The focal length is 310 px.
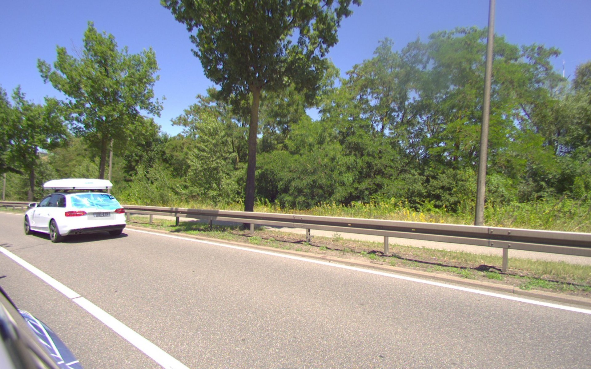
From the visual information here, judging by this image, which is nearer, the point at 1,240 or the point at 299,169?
the point at 1,240

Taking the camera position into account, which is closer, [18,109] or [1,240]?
[1,240]

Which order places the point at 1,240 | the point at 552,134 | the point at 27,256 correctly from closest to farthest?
the point at 27,256, the point at 1,240, the point at 552,134

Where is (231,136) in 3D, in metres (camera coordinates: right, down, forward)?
(-5.90, -4.51, 30.60)

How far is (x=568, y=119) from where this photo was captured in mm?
19153

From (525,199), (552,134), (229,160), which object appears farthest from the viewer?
(229,160)

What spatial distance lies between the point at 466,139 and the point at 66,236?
56.8ft

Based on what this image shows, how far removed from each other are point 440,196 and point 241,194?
56.4 ft

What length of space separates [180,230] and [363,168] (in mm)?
13877

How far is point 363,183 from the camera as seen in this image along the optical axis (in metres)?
21.8

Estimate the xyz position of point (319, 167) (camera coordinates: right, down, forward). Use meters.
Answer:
(1.64, -0.89, 17.81)

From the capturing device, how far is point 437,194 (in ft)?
54.0

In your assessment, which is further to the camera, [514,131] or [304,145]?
[304,145]

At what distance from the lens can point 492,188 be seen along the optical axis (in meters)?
15.4

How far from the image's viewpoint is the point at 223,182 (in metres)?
25.4

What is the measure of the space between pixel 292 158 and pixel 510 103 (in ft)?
42.1

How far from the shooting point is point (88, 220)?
24.8 feet

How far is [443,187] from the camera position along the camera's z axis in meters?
17.1

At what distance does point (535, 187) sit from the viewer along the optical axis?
1900cm

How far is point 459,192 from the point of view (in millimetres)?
14342

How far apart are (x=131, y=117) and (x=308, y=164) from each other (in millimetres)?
10269

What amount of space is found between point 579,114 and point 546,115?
2881 millimetres

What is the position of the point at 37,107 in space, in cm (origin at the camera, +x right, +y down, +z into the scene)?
(-2104, -617, 2549)
